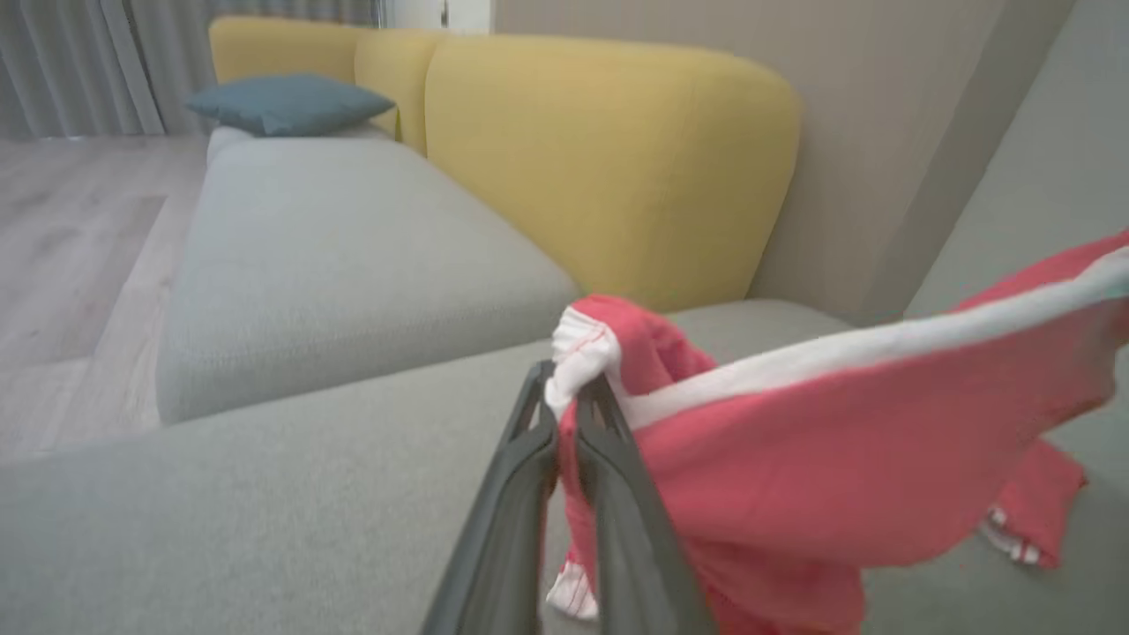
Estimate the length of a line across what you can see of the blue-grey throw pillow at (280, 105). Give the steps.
True size ≈ 64.9 cm
Endpoints: (186, 105), (394, 105)
Apparent size = 394 − 186 = 208 px
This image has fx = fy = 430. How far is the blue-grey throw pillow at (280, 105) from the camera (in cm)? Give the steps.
Depth = focal length × true size / apparent size = 430 × 64.9 / 208 = 134.2 cm
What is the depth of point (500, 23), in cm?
148.9
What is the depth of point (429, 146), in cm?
137.1
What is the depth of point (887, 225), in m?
0.63
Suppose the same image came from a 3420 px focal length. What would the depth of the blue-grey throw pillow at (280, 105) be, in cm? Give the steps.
Depth = focal length × true size / apparent size = 3420 × 64.9 / 208 = 1067.1 cm
